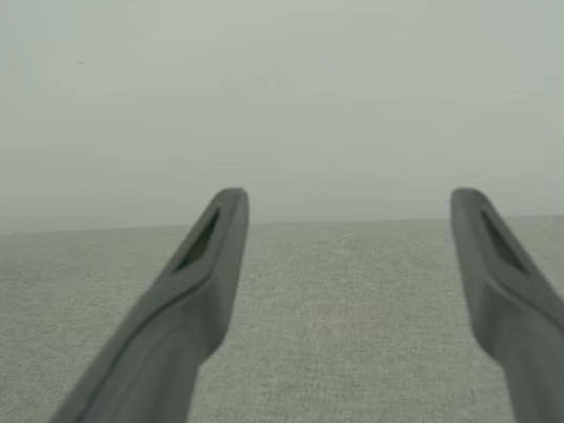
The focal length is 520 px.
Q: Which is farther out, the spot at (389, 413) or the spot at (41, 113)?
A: the spot at (41, 113)
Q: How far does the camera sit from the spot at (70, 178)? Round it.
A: 0.75 m
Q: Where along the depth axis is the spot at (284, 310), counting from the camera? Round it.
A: 0.37 m
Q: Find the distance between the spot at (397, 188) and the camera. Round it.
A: 0.65 m
